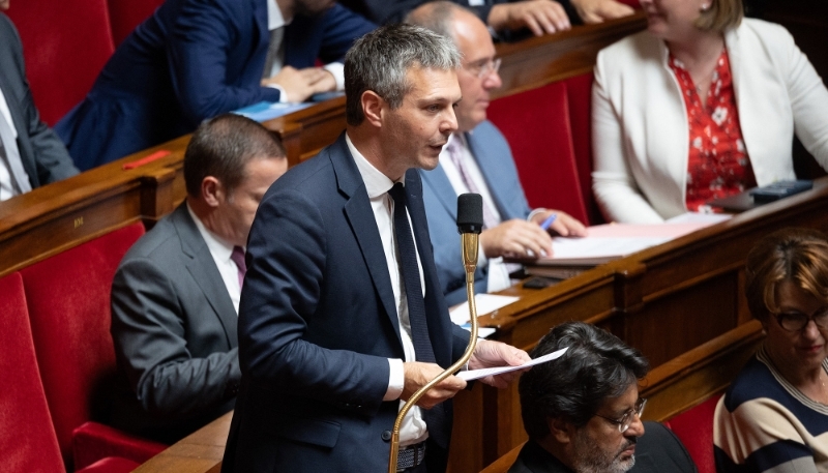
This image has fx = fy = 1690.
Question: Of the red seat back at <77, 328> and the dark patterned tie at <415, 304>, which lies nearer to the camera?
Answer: The dark patterned tie

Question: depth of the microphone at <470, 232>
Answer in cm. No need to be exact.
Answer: 247 cm

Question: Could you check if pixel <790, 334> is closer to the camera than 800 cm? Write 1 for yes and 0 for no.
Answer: 1

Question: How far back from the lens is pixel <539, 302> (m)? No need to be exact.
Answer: 3.42 m

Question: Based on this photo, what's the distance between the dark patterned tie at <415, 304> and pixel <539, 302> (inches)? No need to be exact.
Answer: 32 in

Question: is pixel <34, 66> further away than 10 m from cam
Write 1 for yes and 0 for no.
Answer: 0

